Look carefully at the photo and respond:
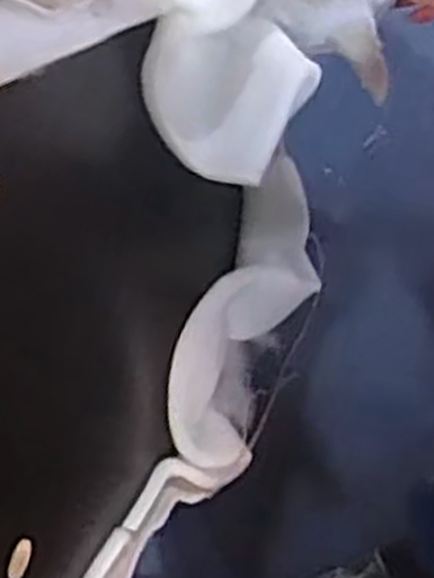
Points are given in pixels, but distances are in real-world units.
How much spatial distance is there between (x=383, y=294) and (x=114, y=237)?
22.7 cm

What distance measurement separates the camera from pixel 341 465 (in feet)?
2.491

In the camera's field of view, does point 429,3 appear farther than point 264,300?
No

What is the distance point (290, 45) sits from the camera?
578 millimetres

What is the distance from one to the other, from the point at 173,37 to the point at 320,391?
34.5 cm

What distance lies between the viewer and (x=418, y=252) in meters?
0.807

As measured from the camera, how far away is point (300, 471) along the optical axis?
761 mm

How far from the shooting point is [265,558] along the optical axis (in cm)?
73.6

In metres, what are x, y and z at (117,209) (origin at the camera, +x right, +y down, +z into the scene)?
(-0.075, -0.061, 0.737)

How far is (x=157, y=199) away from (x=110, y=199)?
36 millimetres

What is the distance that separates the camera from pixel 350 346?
78.7 cm

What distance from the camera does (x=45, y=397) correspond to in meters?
0.703

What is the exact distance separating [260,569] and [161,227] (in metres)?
0.257

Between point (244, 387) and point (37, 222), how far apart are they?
0.659 feet

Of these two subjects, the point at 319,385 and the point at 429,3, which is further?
the point at 319,385

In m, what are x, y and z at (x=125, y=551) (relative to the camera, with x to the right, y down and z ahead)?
(-0.057, 0.165, 0.663)

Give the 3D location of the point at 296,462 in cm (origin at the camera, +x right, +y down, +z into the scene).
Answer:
(6.2, 13.0, 76.5)

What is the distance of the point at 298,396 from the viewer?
0.780 meters

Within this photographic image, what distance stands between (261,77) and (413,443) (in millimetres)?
328

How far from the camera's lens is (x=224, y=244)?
29.74 inches
